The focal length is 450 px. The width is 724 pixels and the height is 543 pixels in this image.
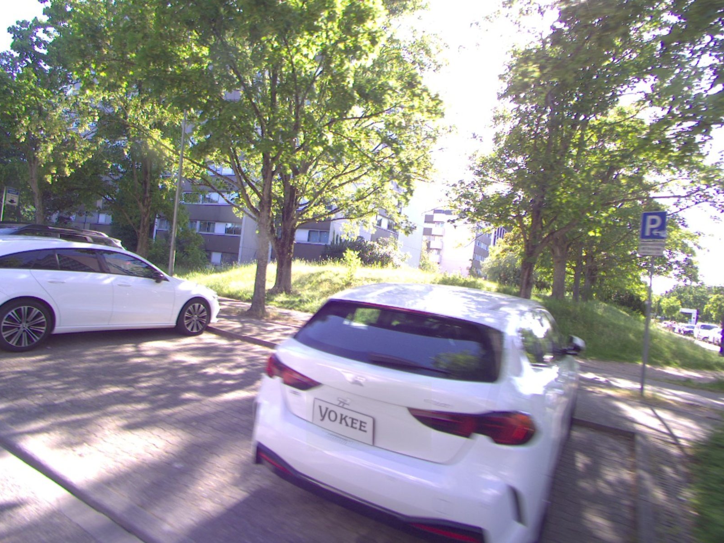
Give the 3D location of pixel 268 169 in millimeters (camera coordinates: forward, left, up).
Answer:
(10790, 2261, 2377)

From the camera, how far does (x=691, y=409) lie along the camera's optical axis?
6.95 metres

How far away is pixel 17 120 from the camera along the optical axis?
14432mm

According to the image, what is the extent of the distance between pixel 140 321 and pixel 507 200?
32.8 feet

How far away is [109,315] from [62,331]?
66 centimetres

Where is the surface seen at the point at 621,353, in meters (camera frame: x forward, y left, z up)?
(13.14, -7.52, -2.30)

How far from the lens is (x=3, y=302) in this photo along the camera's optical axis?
5261 mm

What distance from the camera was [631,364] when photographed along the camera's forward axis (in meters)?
12.1

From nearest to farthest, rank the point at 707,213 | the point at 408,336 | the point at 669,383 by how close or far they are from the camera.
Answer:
the point at 408,336
the point at 669,383
the point at 707,213

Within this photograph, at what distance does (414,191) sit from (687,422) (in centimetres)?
675

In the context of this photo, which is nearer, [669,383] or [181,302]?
[181,302]

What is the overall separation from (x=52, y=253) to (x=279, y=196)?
1411 centimetres

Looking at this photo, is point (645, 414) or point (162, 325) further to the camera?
point (162, 325)

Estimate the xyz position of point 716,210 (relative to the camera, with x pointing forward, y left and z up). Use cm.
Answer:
(1572, -1210, 201)

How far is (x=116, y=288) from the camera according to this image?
6.58 m

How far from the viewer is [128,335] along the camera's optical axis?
730 cm

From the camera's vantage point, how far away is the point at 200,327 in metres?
8.03

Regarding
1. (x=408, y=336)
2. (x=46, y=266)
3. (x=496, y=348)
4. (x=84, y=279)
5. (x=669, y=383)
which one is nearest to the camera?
(x=496, y=348)

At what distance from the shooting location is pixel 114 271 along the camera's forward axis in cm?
652

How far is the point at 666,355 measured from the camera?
45.4 feet

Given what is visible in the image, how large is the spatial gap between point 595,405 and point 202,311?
647cm

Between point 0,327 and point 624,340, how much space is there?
52.0 ft

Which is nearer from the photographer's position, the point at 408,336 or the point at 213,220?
the point at 408,336
